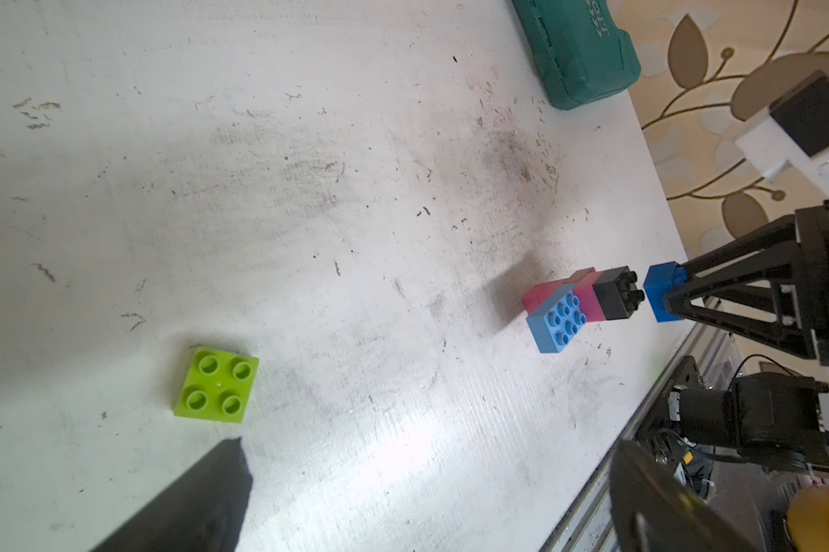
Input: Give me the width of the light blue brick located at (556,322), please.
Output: Close to 51mm.
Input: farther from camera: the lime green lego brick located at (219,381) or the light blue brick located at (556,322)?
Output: It would be the light blue brick.
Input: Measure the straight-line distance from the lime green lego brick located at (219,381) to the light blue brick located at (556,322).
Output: I'd say 243mm.
